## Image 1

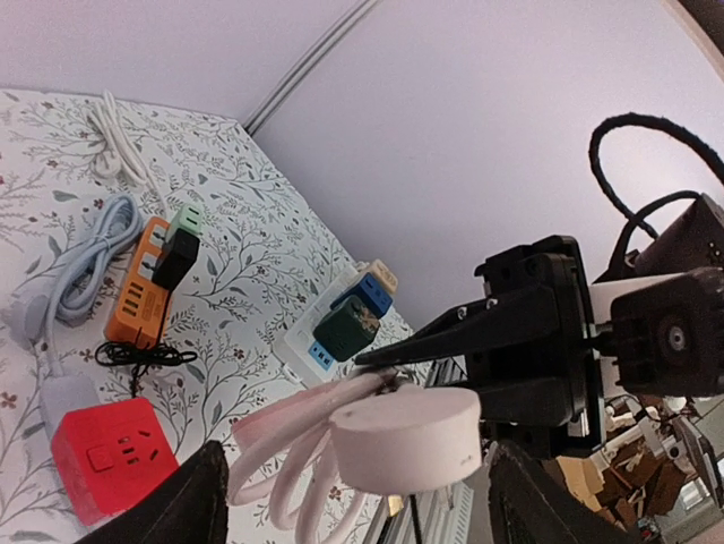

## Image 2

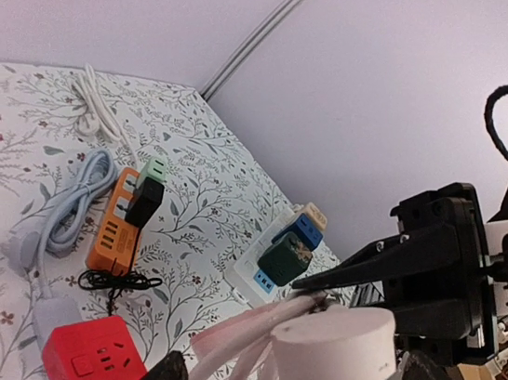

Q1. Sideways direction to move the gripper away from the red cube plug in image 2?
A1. right

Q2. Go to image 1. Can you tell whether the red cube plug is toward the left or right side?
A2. left

